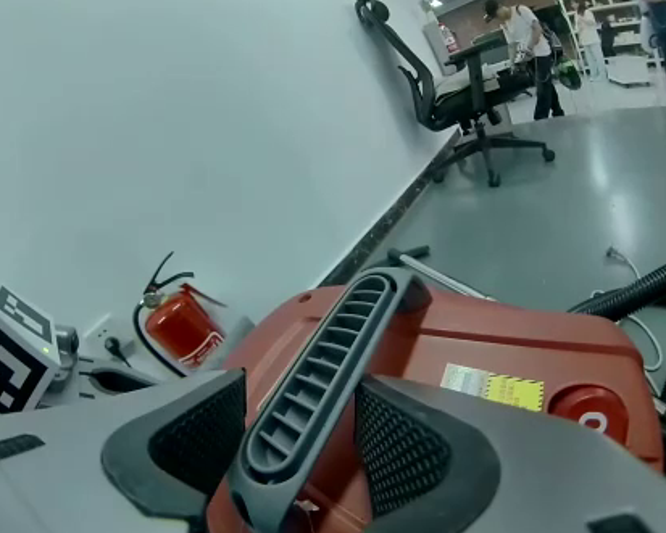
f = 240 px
Depth of the surface at (457, 163) from the viewer in centimetres? Number only.
150.3
Depth of the surface at (152, 99) from the viewer in centimetres? Number only.
43.7
Depth of the surface at (252, 477) from the viewer in centimetres? Number only.
7.7
Depth of the surface at (394, 367) from the viewer in centimetres? Number only.
14.0
Depth of the surface at (457, 184) from the viewer in centimetres? Number only.
126.4
Depth of the surface at (495, 198) from the viewer in centimetres? Number only.
99.5
Determine the distance from the surface at (252, 477) to the surface at (457, 184). Give it in centimetres. Number only.
148.9
Can you tell how far the surface at (460, 306) is from the camera in centimetres? Number only.
14.3
